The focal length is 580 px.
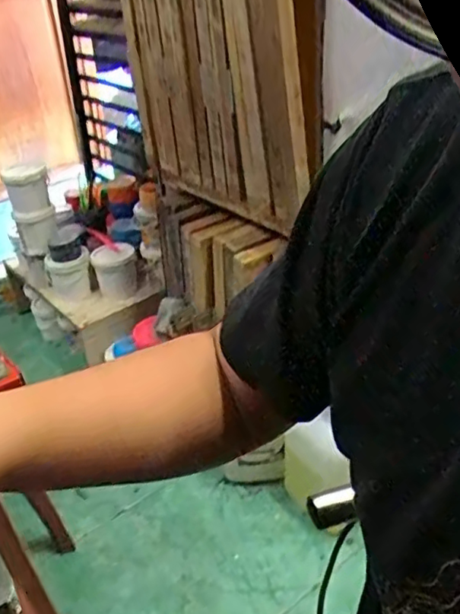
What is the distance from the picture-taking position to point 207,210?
4.517 ft

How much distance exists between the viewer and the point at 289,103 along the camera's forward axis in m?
0.967

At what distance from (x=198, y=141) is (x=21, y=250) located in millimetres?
738

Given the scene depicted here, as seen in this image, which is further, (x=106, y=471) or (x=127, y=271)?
(x=127, y=271)

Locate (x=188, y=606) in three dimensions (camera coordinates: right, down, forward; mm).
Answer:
(-79, 570, 1122)

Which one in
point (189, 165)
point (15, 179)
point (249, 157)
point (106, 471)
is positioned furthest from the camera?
point (15, 179)

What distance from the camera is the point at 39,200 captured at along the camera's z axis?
1552 mm

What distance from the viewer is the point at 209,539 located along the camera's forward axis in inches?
48.66

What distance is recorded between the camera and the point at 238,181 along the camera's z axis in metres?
1.177

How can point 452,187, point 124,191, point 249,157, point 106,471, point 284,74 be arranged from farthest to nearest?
1. point 124,191
2. point 249,157
3. point 284,74
4. point 106,471
5. point 452,187

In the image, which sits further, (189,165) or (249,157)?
(189,165)

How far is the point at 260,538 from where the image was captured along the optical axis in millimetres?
1242

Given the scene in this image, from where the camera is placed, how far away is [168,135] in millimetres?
1305

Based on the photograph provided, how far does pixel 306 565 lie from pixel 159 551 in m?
0.299

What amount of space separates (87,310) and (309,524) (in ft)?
2.565

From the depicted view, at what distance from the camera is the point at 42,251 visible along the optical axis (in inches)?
64.09

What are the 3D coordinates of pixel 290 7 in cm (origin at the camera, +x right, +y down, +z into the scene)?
(9.6, -47.4, 90.4)

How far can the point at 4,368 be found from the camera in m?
0.473

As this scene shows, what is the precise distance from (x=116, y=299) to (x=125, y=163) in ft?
2.579

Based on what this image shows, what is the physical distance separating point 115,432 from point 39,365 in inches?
59.46

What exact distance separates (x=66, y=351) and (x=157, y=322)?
0.554 metres

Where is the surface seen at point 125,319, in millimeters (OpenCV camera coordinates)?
(-296, 34, 1634)

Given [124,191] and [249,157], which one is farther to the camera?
[124,191]
